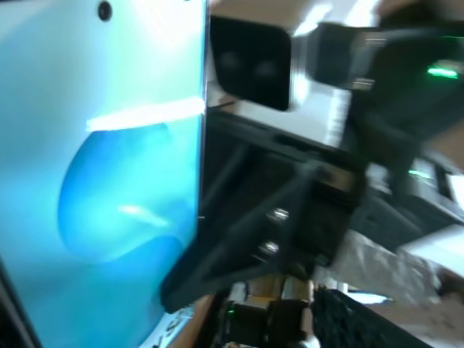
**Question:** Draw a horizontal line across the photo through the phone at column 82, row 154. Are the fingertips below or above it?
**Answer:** below

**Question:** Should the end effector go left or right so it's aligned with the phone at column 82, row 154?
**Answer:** left

